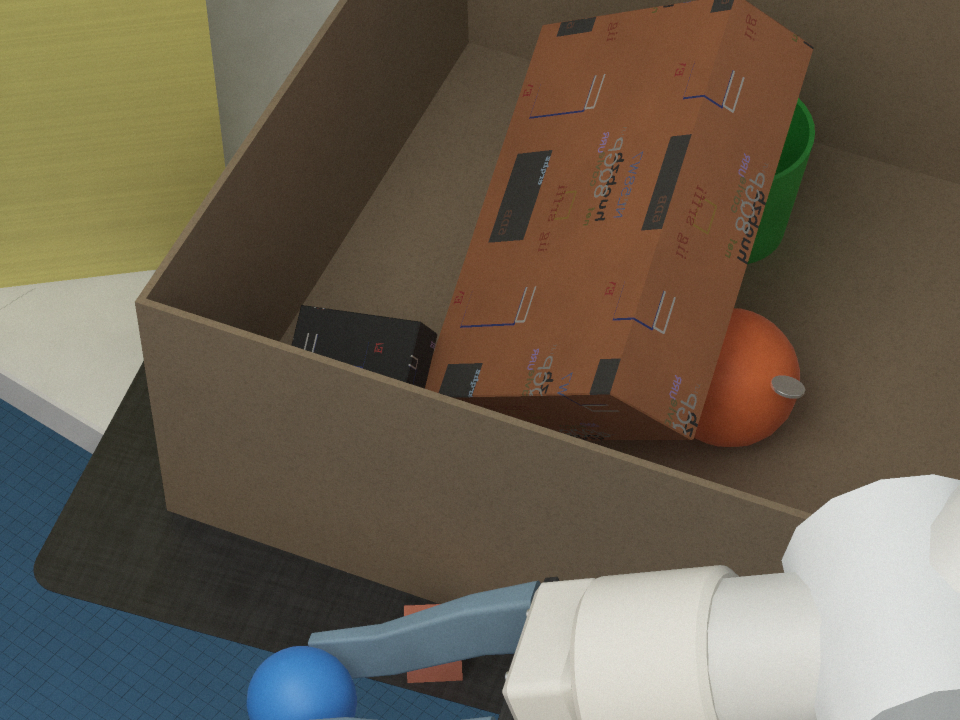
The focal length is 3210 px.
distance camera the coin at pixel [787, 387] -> approximately 5.6 ft
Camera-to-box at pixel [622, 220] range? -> approximately 5.5 ft
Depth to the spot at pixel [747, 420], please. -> approximately 5.6 ft
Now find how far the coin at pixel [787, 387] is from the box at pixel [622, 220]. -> approximately 0.4 ft
